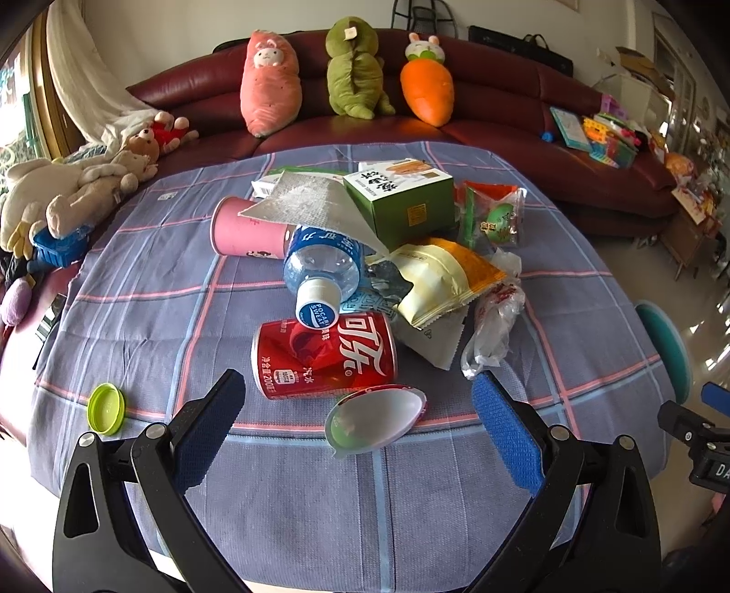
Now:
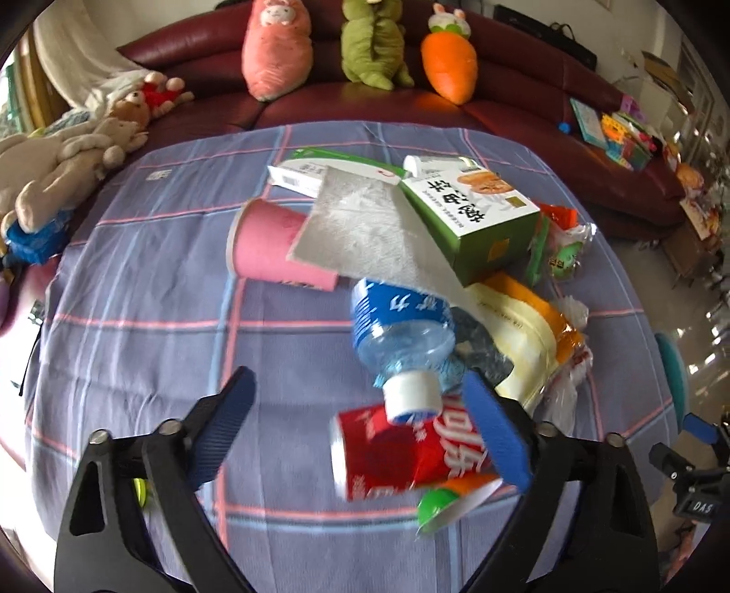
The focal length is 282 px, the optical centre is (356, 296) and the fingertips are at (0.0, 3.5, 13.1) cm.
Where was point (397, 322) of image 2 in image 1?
[303, 247]
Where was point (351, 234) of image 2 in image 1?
[287, 206]
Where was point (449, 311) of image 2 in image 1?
[349, 243]
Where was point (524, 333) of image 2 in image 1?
[426, 263]
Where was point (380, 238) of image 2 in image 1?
[307, 206]
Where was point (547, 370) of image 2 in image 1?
[458, 296]
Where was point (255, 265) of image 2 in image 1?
[229, 240]
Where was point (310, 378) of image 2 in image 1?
[262, 318]
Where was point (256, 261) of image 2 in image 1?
[229, 237]
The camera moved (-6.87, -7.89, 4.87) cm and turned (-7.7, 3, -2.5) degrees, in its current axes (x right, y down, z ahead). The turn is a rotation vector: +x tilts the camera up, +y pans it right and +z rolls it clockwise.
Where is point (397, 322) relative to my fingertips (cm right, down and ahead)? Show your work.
Match in image 1: (303, 247)
Lens distortion: small
Without the rotation = (303, 247) rotated by (7.7, -3, 2.5) degrees = (289, 203)
Parallax in y = 203 - 322 = -119 px
Pixels from centre = 203 - 296 = -93 px
Depth = (focal length × move down - pixels from centre × move ahead) / parallax = (282 × (-7.89) - (-93) × 4.87) / (-119) = (-2224.98 - (-452.91)) / (-119) = -1772.07 / (-119) = 14.9 cm
Right of the camera = (x - centre x) × depth / focal length = (397 - 356) × 14.9 / 282 = 2.2 cm
Down from the camera = (y - centre y) × depth / focal length = (322 - 296) × 14.9 / 282 = 1.4 cm
Offset = (right, down, depth) - fingertips = (2.2, 1.4, 14.9) - (0.0, 3.5, 13.1) = (2.2, -2.1, 1.8) cm
If I closed now, would that point be between the fingertips? no
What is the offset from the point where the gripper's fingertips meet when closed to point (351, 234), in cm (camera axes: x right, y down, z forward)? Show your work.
Match in image 1: (287, 206)
Lens distortion: too large to triangulate
Depth ≈ 17.9 cm
Right of the camera = (x - centre x) × depth / focal length = (351 - 356) × 17.9 / 282 = -0.3 cm
Down from the camera = (y - centre y) × depth / focal length = (234 - 296) × 17.9 / 282 = -3.9 cm
Offset = (right, down, depth) - fingertips = (-0.3, -3.9, 17.9) - (0.0, 3.5, 13.1) = (-0.3, -7.4, 4.8) cm
If I closed now, would that point be between the fingertips? no
